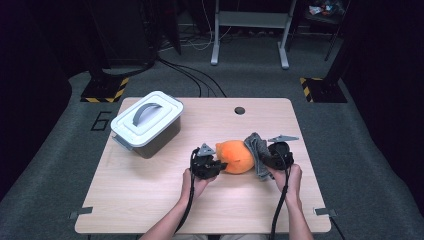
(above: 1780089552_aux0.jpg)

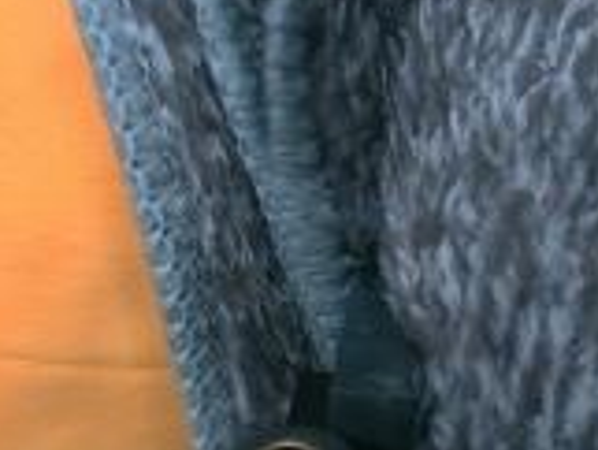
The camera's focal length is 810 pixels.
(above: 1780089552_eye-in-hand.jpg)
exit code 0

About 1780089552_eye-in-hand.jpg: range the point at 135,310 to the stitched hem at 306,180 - 2.8 cm.
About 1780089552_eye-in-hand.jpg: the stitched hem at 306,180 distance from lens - 9.3 cm.
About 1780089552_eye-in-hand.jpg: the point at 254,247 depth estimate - 9.7 cm.
